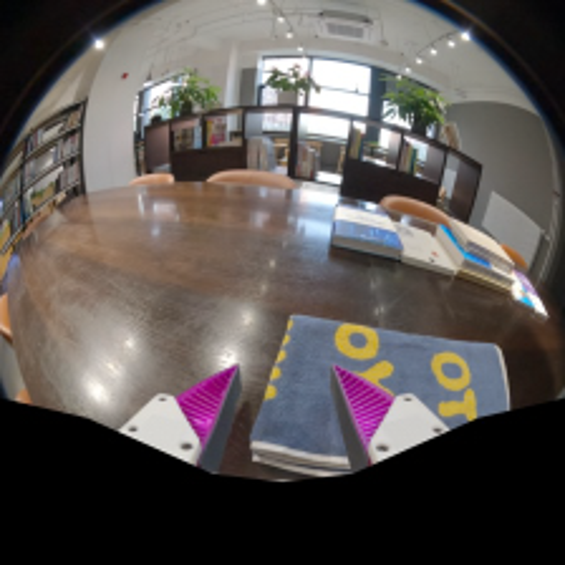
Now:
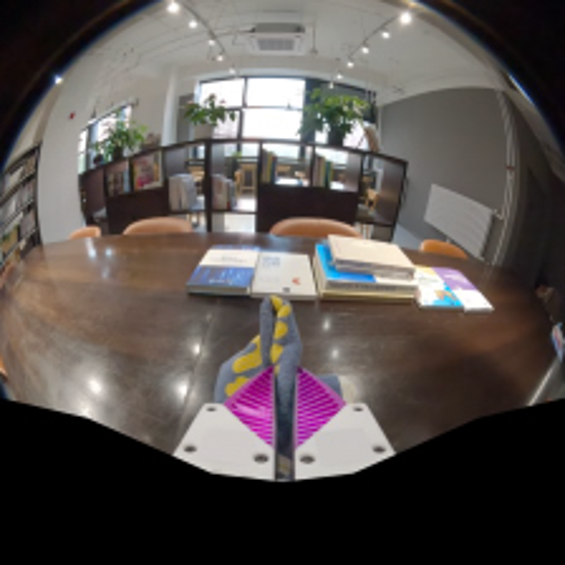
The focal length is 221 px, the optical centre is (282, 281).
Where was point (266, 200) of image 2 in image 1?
[351, 175]
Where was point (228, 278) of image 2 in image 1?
[378, 237]
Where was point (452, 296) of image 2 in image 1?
[528, 297]
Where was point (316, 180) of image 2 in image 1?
[402, 165]
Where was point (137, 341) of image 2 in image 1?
[285, 294]
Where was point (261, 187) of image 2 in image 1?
[348, 162]
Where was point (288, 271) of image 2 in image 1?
[423, 243]
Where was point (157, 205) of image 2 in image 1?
[232, 164]
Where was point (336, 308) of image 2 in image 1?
[469, 287]
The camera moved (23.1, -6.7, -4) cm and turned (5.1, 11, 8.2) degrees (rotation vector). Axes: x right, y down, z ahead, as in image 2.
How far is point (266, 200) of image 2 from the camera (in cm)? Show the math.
Match in image 1: (351, 175)
Lens distortion: too large to triangulate
Estimated depth ≈ 149.9 cm
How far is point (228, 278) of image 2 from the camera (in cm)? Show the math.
Match in image 1: (378, 237)
Lens distortion: too large to triangulate
Estimated depth ≈ 50.5 cm
